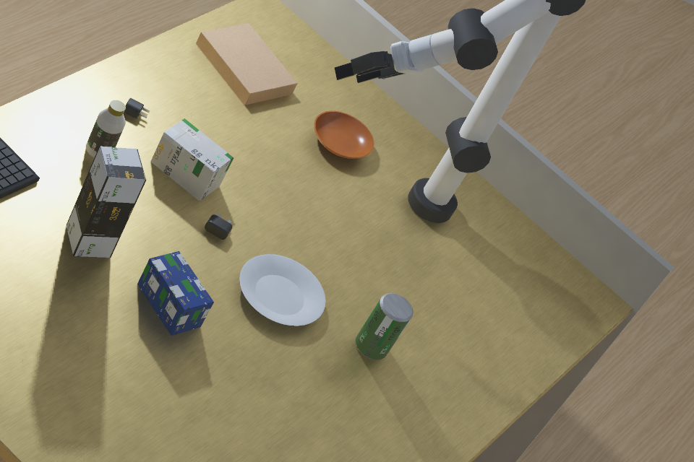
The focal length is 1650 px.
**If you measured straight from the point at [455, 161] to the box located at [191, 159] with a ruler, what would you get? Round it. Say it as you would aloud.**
fifty-three centimetres

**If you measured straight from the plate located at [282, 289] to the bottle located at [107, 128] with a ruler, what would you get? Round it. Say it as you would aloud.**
forty-four centimetres

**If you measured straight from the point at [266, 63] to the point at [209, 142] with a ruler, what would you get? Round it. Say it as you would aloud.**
thirty-seven centimetres

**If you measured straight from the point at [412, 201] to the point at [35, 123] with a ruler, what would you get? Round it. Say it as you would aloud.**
seventy-eight centimetres

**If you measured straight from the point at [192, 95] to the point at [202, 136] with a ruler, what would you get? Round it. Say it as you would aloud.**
twenty-two centimetres

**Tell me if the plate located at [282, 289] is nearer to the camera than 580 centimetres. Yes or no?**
yes

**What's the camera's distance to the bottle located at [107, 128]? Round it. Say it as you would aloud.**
three hundred four centimetres

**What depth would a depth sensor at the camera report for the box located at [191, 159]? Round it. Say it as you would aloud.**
three hundred nine centimetres

